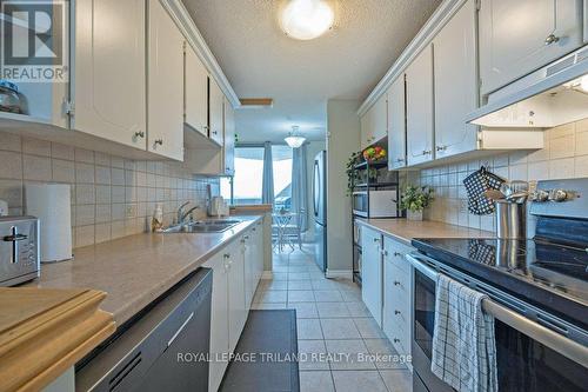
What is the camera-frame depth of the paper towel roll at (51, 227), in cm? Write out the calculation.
Opposite edges: (47, 183), (49, 262)
Real span parallel to the image plane ≈ 28.9 cm
Apparent span = √((49 − 47)² + (262 − 183)²) = 79 px
Focal length ≈ 280 px
Depth = focal length × real span / apparent span = 280 × 28.9 / 79 = 102.4 cm
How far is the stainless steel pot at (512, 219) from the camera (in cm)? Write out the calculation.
Opposite edges: (510, 201), (510, 239)
Real span parallel to the image plane ≈ 19.6 cm
Apparent span = 239 − 201 = 38 px
Depth = focal length × real span / apparent span = 280 × 19.6 / 38 = 144.4 cm
